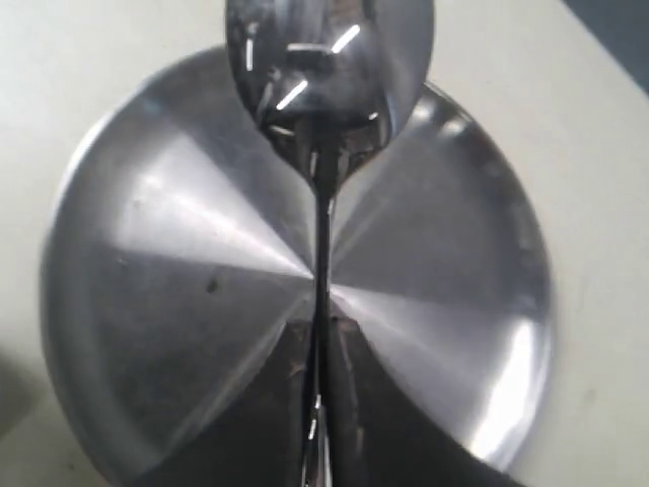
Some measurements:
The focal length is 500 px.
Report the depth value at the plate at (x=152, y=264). 24.4 centimetres
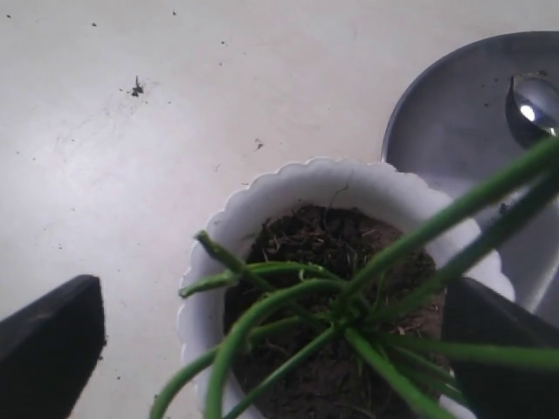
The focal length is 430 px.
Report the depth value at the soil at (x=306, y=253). 18.4 centimetres
